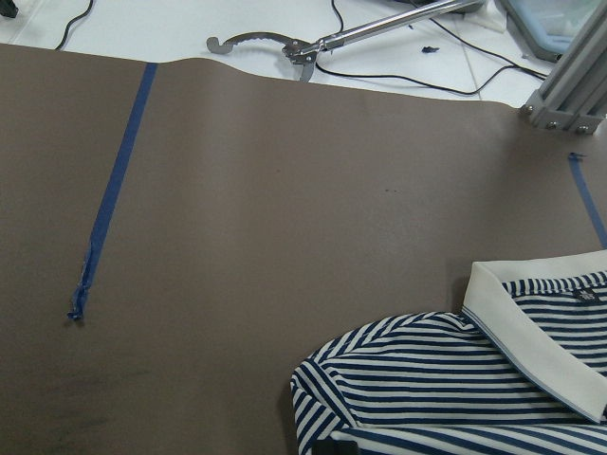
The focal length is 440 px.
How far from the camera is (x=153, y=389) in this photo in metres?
0.254

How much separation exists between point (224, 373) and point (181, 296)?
5.8cm

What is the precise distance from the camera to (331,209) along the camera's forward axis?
34.5 centimetres

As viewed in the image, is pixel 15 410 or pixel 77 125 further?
pixel 77 125

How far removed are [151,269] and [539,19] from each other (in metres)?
0.741

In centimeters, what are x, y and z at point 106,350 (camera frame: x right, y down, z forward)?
(-11.7, 7.1, 26.2)

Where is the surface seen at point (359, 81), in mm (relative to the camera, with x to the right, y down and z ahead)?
(77, -204, 607)

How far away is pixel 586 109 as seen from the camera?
41.2 cm

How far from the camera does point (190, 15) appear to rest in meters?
0.632

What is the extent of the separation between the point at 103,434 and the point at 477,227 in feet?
0.979

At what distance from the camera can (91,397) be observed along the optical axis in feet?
0.808

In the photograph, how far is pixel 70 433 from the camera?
0.770ft

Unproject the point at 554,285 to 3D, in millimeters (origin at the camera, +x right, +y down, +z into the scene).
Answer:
(186, 41, 327)

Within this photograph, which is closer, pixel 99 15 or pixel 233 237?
pixel 233 237

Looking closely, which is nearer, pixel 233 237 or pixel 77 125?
pixel 233 237

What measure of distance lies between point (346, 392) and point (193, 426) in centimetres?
9.0

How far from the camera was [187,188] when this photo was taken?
335 mm

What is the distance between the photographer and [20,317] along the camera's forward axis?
0.264 m

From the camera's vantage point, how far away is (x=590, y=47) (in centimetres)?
36.4

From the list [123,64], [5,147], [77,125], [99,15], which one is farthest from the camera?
[99,15]

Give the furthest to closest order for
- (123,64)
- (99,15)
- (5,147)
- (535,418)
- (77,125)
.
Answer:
(99,15) → (123,64) → (77,125) → (5,147) → (535,418)

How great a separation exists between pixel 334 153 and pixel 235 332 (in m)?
0.178

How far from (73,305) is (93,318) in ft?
0.050
